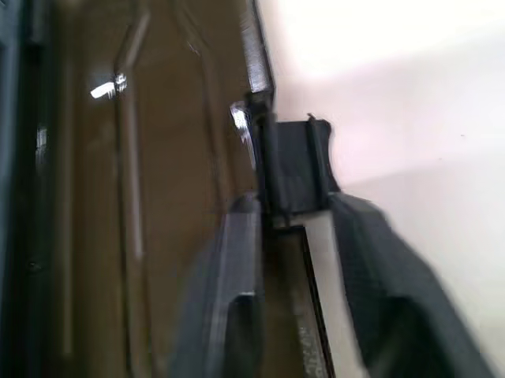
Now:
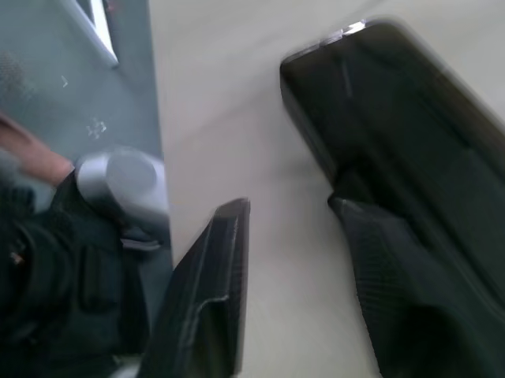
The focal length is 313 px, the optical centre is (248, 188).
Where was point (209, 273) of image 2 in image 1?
on the gripper
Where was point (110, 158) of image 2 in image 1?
out of view
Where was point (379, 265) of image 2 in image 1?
on the gripper
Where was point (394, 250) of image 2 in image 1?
on the gripper
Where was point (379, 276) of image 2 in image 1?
on the gripper
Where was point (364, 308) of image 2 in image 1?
on the gripper
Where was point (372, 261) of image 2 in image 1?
on the gripper
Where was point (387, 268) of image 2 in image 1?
on the gripper
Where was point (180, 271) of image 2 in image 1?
on the gripper
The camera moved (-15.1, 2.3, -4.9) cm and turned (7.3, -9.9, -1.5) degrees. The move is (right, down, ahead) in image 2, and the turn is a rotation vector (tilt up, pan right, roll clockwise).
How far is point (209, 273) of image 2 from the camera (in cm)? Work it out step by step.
Match in image 1: it moves with the camera, so can't triangulate
Depth ≈ 6.2 cm
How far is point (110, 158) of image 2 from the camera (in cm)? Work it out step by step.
Match in image 1: out of view, so can't triangulate
Depth ≈ 39.7 cm
